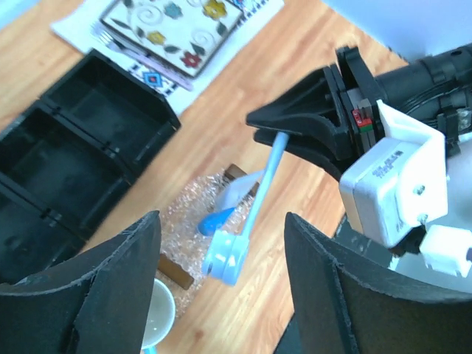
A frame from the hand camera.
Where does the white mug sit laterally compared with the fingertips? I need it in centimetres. left 8.1
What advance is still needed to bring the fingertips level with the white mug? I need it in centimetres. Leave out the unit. 4.1
